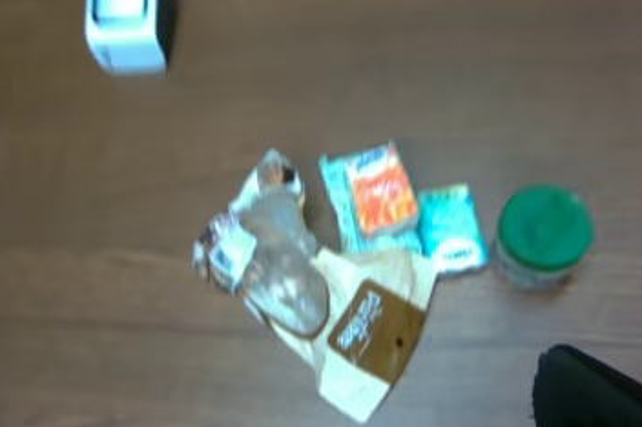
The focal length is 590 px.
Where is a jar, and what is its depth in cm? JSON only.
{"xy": [546, 225], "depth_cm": 45.0}
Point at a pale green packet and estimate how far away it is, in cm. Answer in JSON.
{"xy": [393, 239], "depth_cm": 52.2}
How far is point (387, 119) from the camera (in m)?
0.613
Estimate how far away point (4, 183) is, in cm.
71.0
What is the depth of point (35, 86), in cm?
76.0
